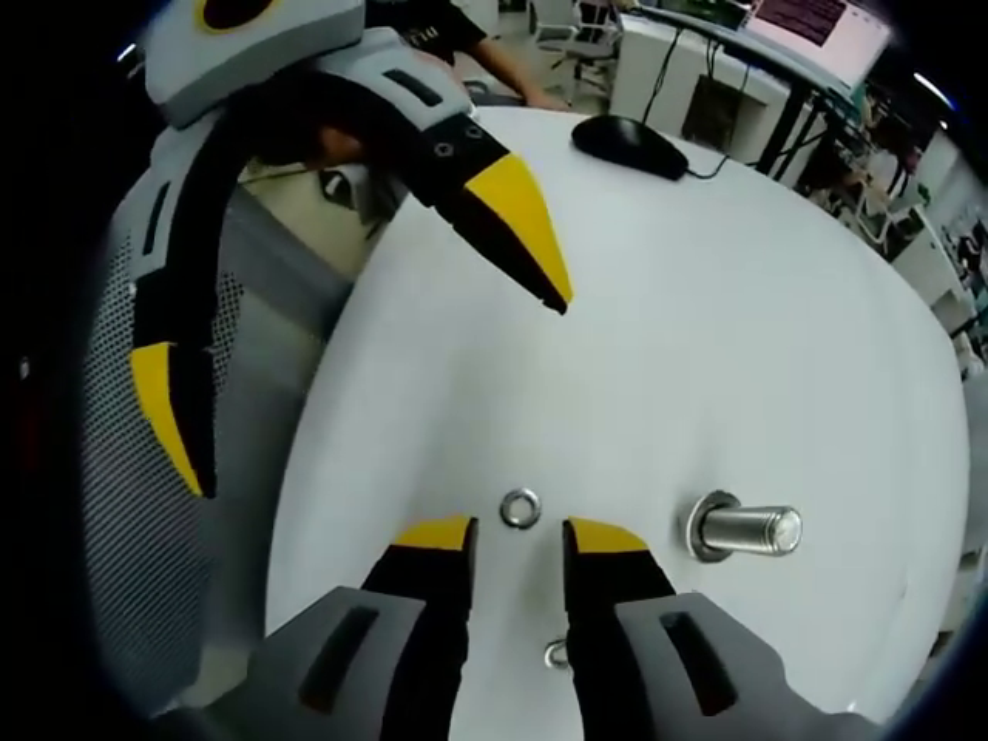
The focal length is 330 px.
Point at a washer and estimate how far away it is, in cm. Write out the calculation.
Position in the image: (522, 507)
Endpoints: (499, 508), (541, 508)
Apparent size = 541 - 499 = 42 px
Actual size ≈ 1.9 cm
Depth = focal length × actual size / apparent size = 330 × 1.9 / 42 = 14.9 cm
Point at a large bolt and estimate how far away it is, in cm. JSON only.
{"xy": [741, 527], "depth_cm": 9.2}
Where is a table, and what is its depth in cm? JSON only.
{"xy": [741, 357], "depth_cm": 16.6}
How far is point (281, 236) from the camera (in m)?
0.147
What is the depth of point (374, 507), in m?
0.147
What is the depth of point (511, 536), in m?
0.140
